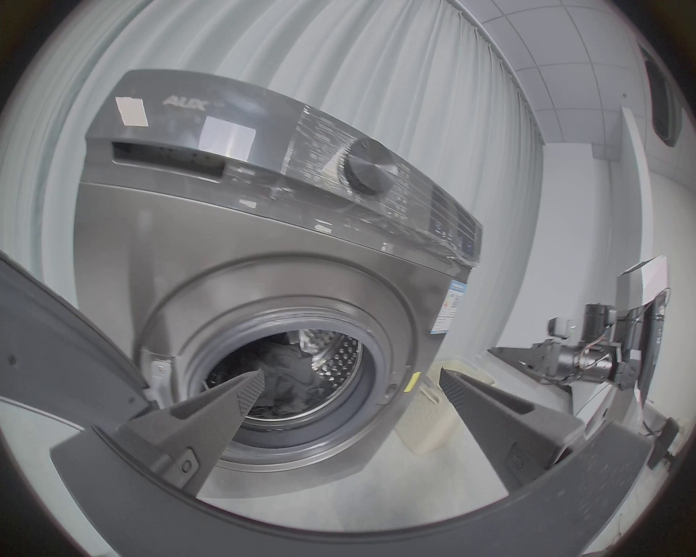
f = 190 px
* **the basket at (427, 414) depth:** 57.3 cm
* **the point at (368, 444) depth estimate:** 38.8 cm
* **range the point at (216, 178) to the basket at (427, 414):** 84.6 cm
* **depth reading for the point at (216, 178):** 12.6 cm
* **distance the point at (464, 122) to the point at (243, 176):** 120.8 cm
